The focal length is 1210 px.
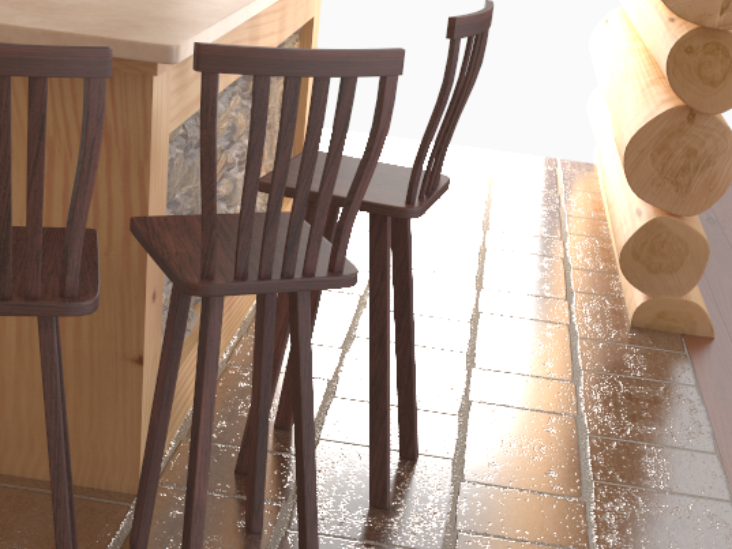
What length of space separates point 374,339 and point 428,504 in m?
0.51

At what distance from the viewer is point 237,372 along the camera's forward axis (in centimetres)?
398

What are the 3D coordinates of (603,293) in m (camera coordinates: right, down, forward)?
(1.00, 0.08, 5.08)

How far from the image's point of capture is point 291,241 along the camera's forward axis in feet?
7.83

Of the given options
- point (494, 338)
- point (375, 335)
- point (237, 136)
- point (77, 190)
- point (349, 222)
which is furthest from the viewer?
point (494, 338)

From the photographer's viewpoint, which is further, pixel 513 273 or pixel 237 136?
pixel 513 273

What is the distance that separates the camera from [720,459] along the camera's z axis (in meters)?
3.74

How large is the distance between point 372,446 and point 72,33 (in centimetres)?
136

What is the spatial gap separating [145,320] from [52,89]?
0.60 m

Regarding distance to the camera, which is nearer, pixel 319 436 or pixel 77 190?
pixel 77 190

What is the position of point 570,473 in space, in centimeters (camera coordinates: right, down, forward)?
(61, 59, 356)

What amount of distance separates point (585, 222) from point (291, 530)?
3.32 m

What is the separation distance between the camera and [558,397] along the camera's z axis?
406 centimetres

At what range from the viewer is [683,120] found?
14.6ft

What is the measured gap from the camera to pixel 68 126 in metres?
2.88

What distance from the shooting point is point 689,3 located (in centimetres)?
425

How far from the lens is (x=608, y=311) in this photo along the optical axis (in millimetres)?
4884

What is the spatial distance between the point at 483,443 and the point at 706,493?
26.6 inches

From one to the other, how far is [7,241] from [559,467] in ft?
6.58

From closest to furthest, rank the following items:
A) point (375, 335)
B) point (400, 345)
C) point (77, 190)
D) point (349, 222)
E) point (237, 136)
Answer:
point (77, 190)
point (349, 222)
point (375, 335)
point (400, 345)
point (237, 136)

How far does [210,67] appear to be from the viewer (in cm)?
215

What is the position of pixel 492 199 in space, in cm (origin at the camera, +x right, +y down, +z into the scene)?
(65, -38, 625)

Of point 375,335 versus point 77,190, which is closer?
point 77,190
